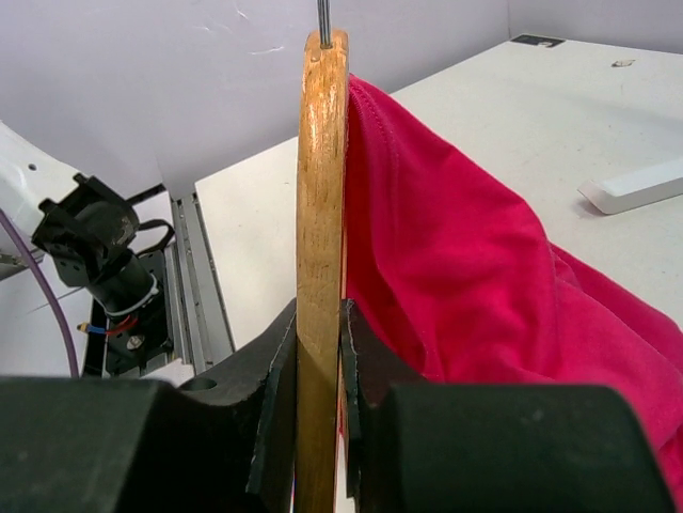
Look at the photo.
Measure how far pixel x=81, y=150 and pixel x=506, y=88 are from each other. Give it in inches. 27.2
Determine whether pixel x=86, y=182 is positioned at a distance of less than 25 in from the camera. yes
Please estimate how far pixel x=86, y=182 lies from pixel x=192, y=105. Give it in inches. 13.6
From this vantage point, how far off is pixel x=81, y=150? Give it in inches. 26.4
